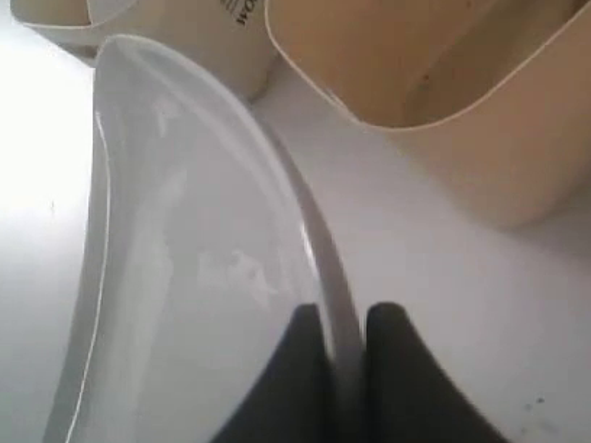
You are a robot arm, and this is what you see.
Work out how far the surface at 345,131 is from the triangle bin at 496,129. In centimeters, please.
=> 25.2 cm.
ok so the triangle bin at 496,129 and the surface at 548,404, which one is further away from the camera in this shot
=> The surface at 548,404.
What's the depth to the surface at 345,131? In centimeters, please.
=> 58.0 cm.
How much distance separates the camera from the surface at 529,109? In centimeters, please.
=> 33.8 cm.
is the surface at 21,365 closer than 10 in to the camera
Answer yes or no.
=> No.
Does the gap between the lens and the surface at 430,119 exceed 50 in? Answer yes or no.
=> No.
